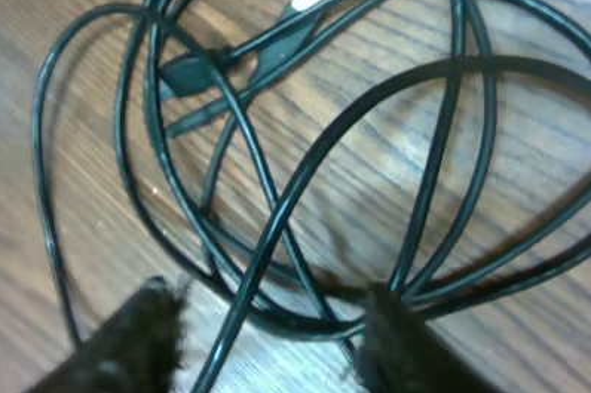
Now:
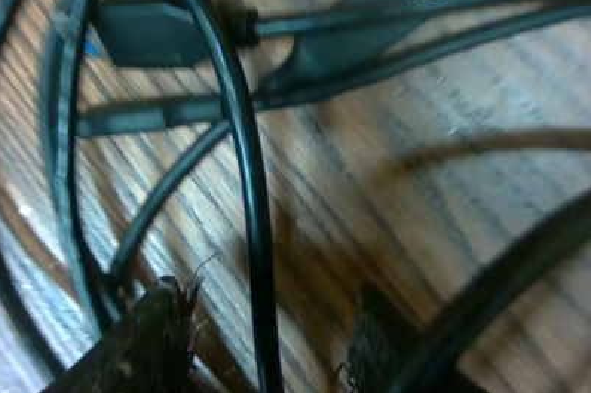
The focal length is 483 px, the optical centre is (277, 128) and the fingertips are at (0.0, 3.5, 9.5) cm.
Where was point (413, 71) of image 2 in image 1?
[322, 50]
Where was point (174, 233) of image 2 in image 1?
[229, 178]
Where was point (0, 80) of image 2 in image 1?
[128, 127]
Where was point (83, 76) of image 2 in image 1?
[165, 109]
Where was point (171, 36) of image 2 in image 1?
[195, 70]
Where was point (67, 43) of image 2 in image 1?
[152, 93]
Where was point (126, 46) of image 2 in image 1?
[179, 84]
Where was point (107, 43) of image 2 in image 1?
[169, 85]
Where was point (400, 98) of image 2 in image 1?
[320, 67]
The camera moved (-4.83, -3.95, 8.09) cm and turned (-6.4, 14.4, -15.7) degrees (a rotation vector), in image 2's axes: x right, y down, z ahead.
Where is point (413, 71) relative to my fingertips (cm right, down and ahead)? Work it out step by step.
Same point in image 1: (322, 50)
Lens distortion: small
Corrected for the turn = (322, 50) rotated by (6.4, -14.4, 15.7) degrees = (229, -8)
Parallax in x = 229 - 413 = -184 px
Pixels from centre = 229 - 277 = -48 px
Depth = (focal length * move right - pixels from centre * move ahead) / parallax = (483 * (-4.83) - (-48) * 8.09) / (-184) = (-2332.89 - (-388.32)) / (-184) = -1944.57 / (-184) = 10.6 cm
Right of the camera = (x - centre x) * depth / focal length = (413 - 277) * 10.6 / 483 = 3.0 cm
Down from the camera = (y - centre y) * depth / focal length = (71 - 128) * 10.6 / 483 = -1.3 cm
From the fingertips = (right, down, depth) - fingertips = (3.0, -1.3, 10.6) - (0.0, 3.5, 9.5) = (3.0, -4.8, 1.1) cm
Between the fingers? no
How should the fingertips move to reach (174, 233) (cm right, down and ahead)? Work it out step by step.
Same point in image 1: (229, 178)
Lens distortion: small
Corrected for the turn = (229, 178) rotated by (6.4, -14.4, 15.7) degrees = (97, 93)
Parallax in y = 93 - 233 = -140 px
Pixels from centre = 93 - 128 = -35 px
Depth = (focal length * move down - pixels from centre * move ahead) / parallax = (483 * (-3.95) - (-35) * 8.09) / (-140) = (-1907.85 - (-283.15)) / (-140) = -1624.7 / (-140) = 11.6 cm
Right of the camera = (x - centre x) * depth / focal length = (174 - 277) * 11.6 / 483 = -2.5 cm
Down from the camera = (y - centre y) * depth / focal length = (233 - 128) * 11.6 / 483 = 2.5 cm
From the fingertips = (right, down, depth) - fingertips = (-2.5, 2.5, 11.6) - (0.0, 3.5, 9.5) = (-2.5, -1.0, 2.1) cm
Between the fingers? no
